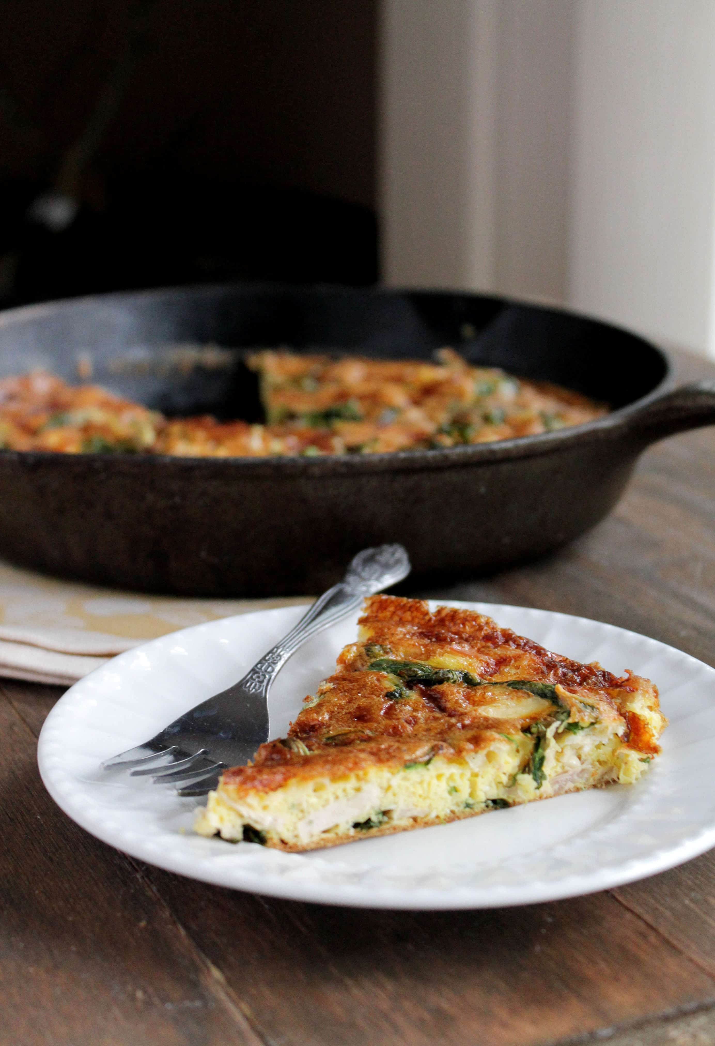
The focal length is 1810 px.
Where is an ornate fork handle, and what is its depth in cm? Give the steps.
Pixel: (331, 608)
Edge pixels: (241, 689), (400, 547)
Apparent size = sqrt((400 - 241)^2 + (689 - 547)^2) = 213 px
True size ≈ 6.5 cm
Distance = focal length * true size / apparent size = 1810 * 6.5 / 213 = 55.2 cm
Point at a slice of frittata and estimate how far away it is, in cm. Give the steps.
Pixel: (435, 733)
Edge pixels: (209, 796), (652, 683)
Apparent size = sqrt((652 - 209)^2 + (796 - 683)^2) = 457 px
True size ≈ 11.7 cm
Distance = focal length * true size / apparent size = 1810 * 11.7 / 457 = 46.3 cm
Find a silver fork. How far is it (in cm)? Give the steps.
Pixel: (248, 698)
Edge pixels: (156, 781), (400, 547)
Apparent size = sqrt((400 - 156)^2 + (781 - 547)^2) = 338 px
True size ≈ 9.1 cm
Distance = focal length * true size / apparent size = 1810 * 9.1 / 338 = 48.7 cm
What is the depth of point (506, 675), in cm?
48.8
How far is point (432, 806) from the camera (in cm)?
45.0
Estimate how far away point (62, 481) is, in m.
0.603
